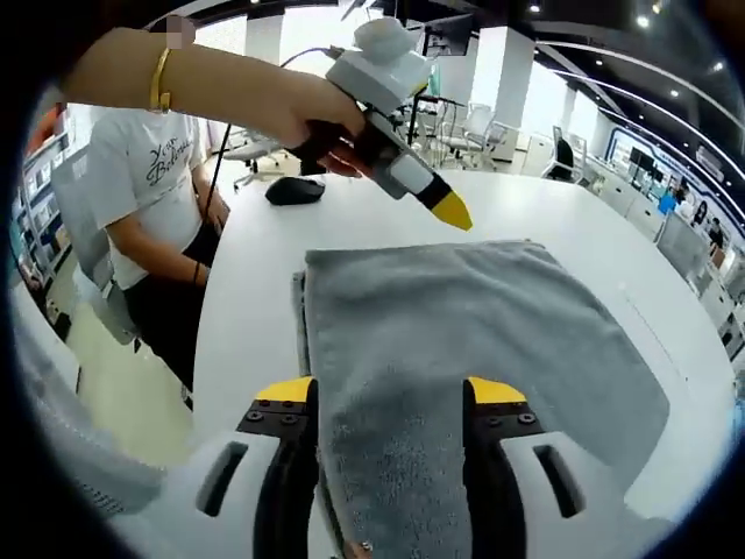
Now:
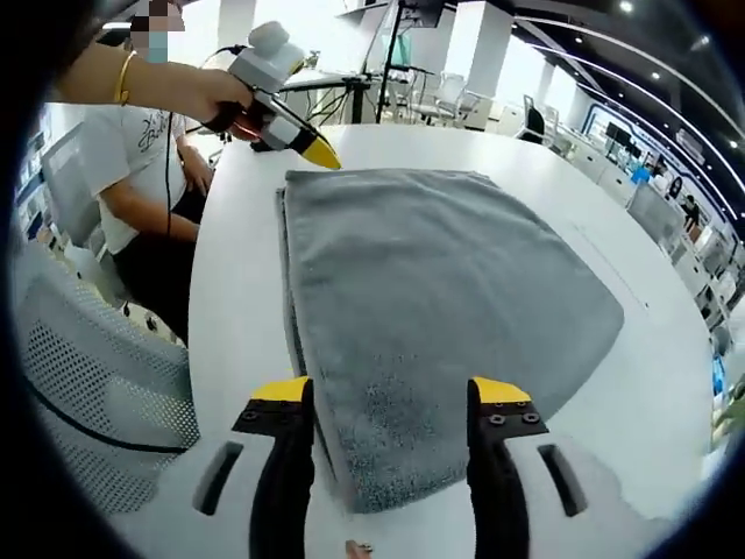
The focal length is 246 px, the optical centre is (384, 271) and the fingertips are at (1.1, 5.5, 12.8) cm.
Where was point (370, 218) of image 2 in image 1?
[407, 323]
